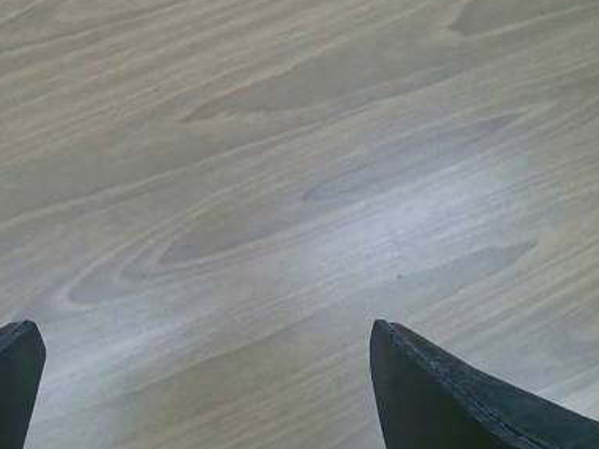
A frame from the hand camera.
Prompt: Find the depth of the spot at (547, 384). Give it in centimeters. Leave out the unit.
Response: 39.0

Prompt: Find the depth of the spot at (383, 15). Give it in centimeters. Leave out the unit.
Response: 42.4

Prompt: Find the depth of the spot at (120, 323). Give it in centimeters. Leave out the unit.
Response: 34.8

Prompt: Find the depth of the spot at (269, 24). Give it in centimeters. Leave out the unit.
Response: 40.7

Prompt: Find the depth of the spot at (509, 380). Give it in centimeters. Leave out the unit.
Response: 38.6

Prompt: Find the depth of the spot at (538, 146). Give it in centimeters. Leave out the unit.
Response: 42.4

